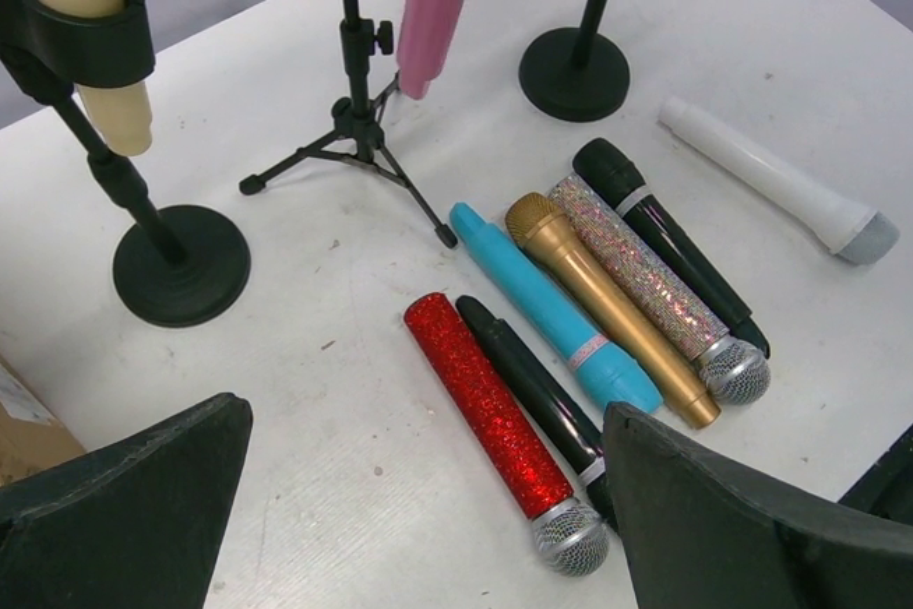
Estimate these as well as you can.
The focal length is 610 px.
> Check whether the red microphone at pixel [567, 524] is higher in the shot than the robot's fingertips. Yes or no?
no
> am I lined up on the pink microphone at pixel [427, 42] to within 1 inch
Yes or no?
no
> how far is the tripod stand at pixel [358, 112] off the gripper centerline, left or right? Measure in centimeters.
6.7 centimeters left
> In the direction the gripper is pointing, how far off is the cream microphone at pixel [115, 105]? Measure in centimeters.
19.5 centimeters
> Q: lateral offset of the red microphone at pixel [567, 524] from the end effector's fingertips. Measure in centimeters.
8.7 centimeters right
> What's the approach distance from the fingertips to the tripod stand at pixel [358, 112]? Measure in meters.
0.361 meters
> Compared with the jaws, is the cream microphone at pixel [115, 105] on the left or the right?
left
